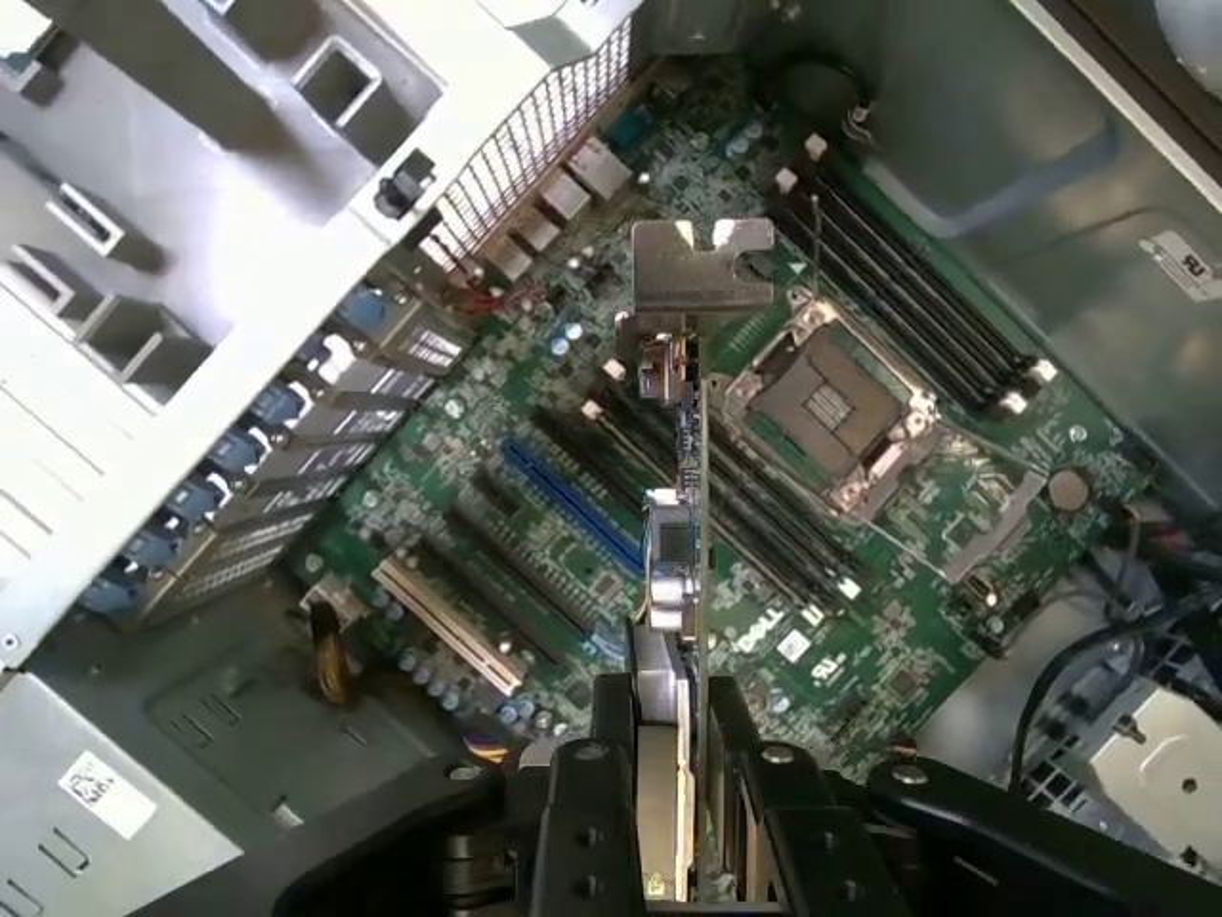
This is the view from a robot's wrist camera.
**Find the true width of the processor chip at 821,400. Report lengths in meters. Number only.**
0.058

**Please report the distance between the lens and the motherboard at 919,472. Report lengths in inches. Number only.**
14.0

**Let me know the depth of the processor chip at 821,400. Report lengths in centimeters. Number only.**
35.4

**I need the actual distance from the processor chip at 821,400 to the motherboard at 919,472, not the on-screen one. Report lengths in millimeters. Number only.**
59

